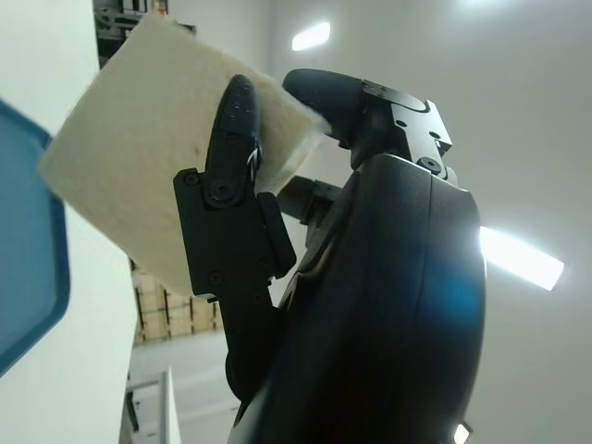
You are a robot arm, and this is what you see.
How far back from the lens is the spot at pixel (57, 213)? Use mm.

265 millimetres.

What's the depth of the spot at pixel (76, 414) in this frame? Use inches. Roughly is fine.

11 inches.

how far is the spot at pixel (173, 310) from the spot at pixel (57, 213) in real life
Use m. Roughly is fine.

3.44 metres.

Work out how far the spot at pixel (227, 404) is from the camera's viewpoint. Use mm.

3412 millimetres.

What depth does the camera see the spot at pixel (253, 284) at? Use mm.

73 millimetres.

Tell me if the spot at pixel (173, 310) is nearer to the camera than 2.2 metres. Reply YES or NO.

NO.

